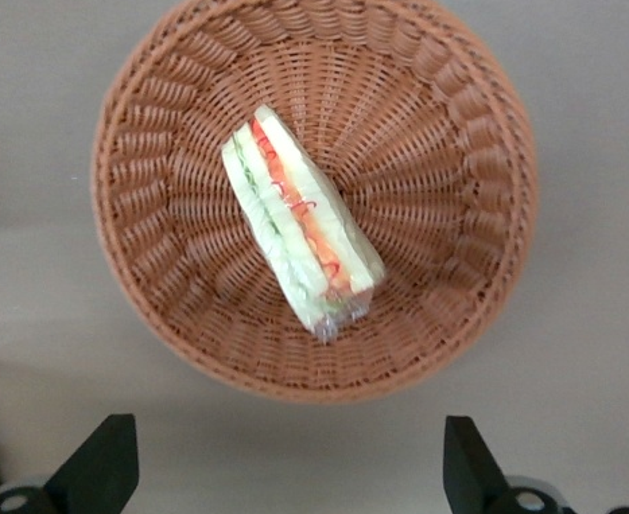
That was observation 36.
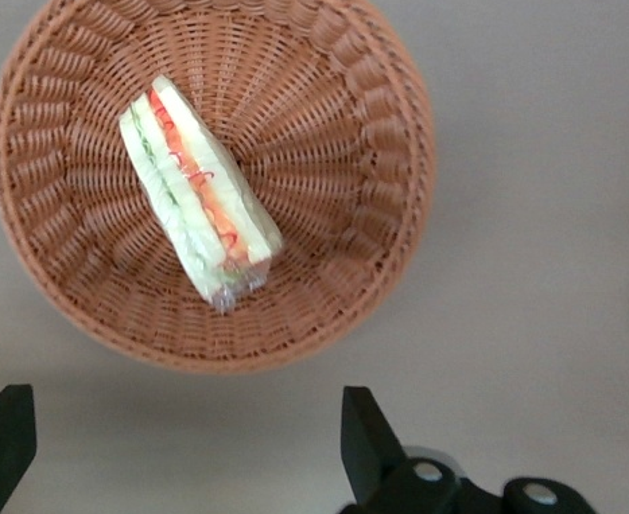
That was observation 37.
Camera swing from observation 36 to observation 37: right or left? right
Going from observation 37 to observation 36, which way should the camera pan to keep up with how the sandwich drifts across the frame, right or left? right
